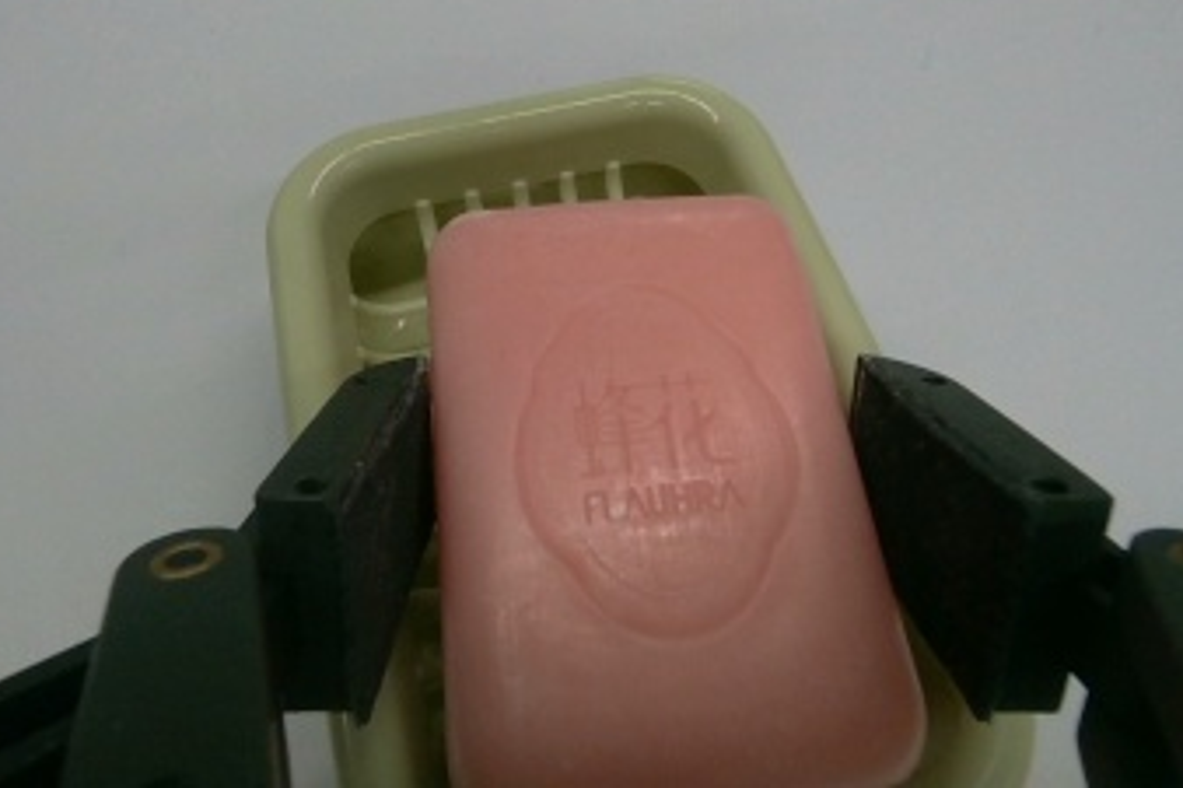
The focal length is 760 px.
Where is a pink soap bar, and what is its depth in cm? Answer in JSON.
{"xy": [677, 653], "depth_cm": 7.3}
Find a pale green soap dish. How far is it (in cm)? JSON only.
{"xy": [638, 138], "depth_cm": 13.7}
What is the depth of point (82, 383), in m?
0.142
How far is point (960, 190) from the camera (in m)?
0.165
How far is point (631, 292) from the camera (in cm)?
8.7
